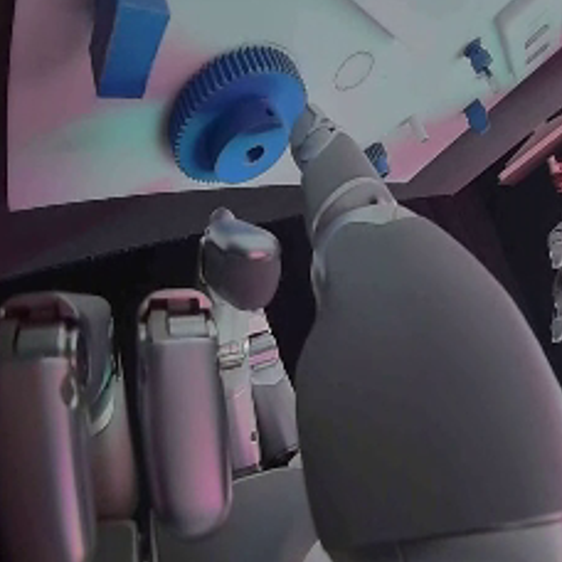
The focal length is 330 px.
Before I do anything, I need to know how wide the gear near (x=240, y=112) is.
a: 0.5 inches
b: 2.2 inches
c: 4.5 inches
d: 1.0 inches
b: 2.2 inches
What's farther from the viewpoint: the blue block near (x=124, y=16) or the gear near (x=240, y=112)?
a: the blue block
b: the gear
b: the gear
